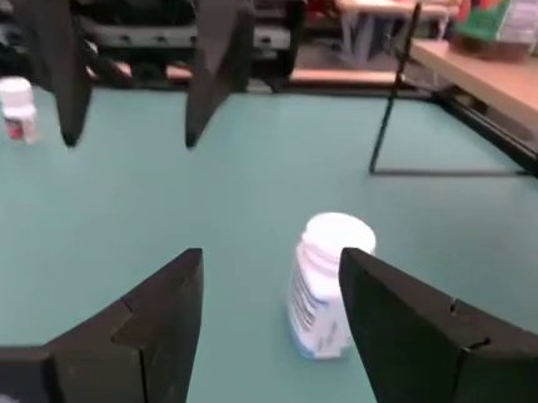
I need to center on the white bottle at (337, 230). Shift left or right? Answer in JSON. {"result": "right"}
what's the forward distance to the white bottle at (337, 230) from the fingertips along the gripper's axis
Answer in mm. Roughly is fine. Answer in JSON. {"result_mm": 113}
